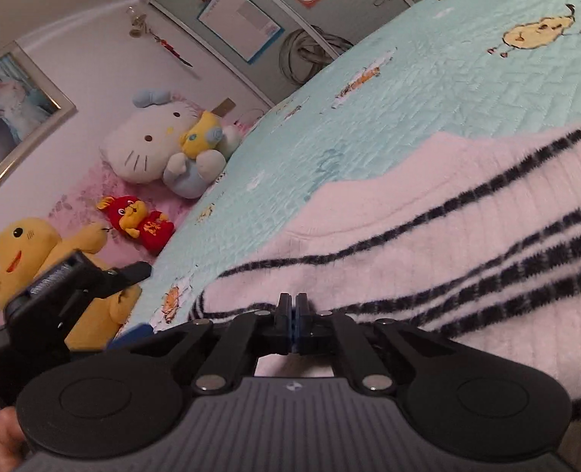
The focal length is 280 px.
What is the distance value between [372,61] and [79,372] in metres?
0.613

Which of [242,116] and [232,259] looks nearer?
[232,259]

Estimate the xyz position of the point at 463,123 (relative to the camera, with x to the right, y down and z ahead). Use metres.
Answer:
(0.114, -0.074, 0.151)

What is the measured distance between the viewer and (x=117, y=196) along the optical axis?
108.8 centimetres

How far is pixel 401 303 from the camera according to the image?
108 mm

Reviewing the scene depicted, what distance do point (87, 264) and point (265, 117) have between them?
4.194 feet

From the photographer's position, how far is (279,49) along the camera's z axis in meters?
1.776

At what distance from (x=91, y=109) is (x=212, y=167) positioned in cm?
97.0

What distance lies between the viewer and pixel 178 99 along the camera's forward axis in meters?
1.234

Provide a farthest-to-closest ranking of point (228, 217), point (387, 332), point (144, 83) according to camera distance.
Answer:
point (144, 83) → point (228, 217) → point (387, 332)

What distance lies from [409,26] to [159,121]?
1.049 meters

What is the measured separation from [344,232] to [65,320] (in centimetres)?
20.3

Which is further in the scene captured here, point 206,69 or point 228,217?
point 206,69

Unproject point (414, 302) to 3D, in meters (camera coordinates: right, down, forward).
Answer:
(0.050, 0.027, 0.104)

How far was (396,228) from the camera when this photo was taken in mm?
130

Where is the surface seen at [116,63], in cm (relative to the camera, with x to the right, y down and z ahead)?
(-117.1, -114.3, 135.7)

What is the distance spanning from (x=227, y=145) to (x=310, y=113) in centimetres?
67.8

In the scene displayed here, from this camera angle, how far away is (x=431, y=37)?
0.313 metres

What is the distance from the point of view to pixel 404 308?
0.348ft

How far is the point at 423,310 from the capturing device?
0.327 ft

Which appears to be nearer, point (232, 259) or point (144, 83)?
point (232, 259)

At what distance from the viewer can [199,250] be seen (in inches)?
19.26

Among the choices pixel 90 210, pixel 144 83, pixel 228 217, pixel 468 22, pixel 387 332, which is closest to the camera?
pixel 387 332
